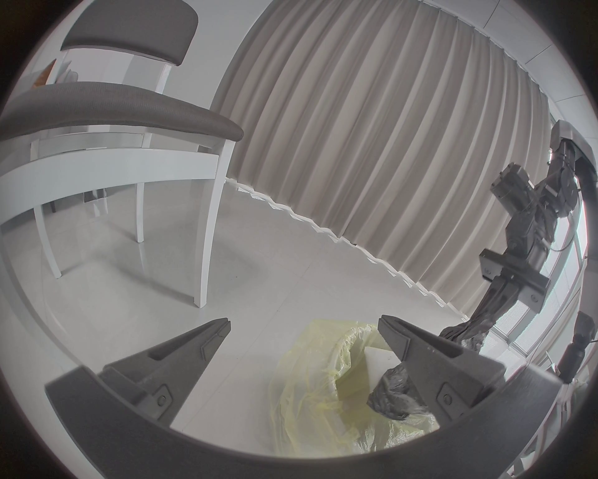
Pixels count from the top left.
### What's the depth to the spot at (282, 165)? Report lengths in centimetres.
About 133.7 centimetres.

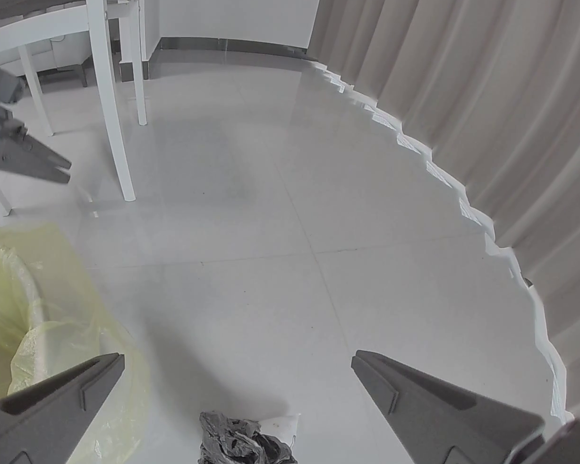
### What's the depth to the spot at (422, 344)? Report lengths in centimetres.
About 44.4 centimetres.

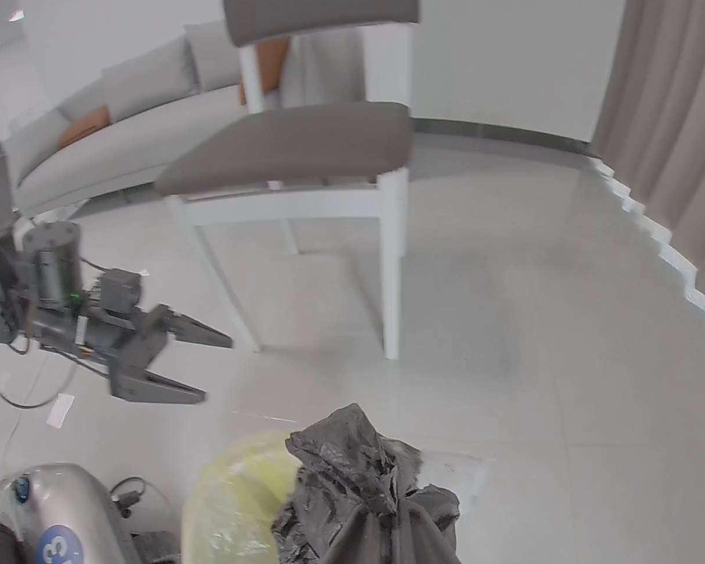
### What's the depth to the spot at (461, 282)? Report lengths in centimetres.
About 81.3 centimetres.

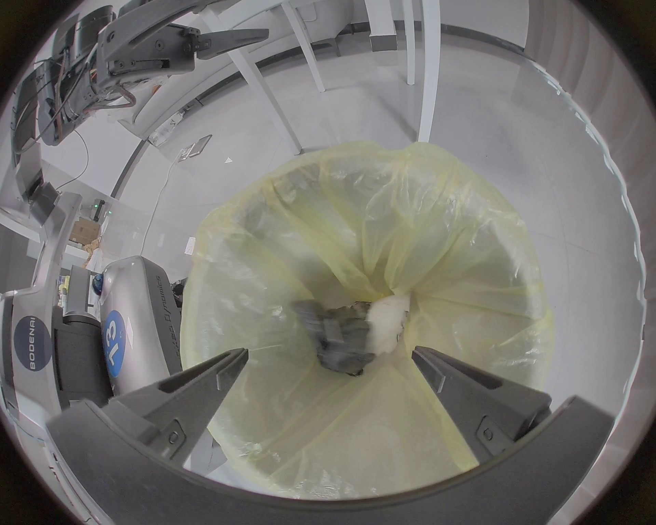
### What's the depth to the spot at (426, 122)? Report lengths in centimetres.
About 27.7 centimetres.

